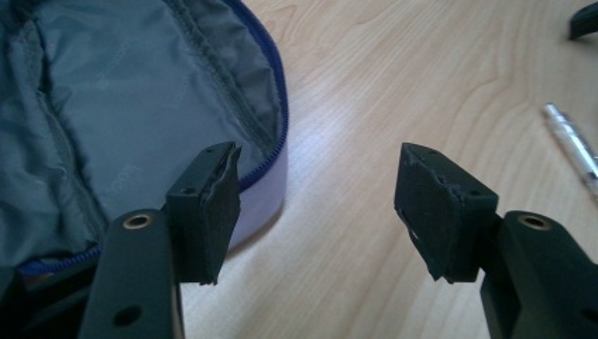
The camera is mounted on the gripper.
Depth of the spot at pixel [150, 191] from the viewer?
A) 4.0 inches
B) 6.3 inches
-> B
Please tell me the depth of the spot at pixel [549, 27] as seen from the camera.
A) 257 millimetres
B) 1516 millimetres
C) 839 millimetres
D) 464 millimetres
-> A
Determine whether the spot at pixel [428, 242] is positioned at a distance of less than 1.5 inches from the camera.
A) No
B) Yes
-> A
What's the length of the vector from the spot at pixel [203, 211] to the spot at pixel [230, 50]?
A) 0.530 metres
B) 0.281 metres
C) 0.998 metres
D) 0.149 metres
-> D
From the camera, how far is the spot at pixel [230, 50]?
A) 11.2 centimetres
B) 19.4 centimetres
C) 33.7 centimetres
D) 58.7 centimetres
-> B
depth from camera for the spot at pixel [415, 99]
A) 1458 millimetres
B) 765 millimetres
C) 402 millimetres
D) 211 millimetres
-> D
